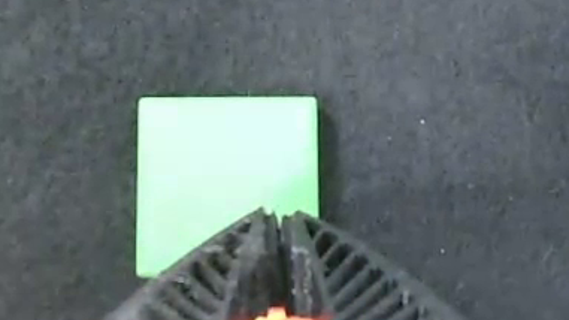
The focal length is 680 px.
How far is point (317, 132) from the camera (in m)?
0.147
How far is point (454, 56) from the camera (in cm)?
15.1
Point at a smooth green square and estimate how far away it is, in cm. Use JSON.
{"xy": [220, 157], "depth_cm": 13.6}
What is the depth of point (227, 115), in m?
0.137
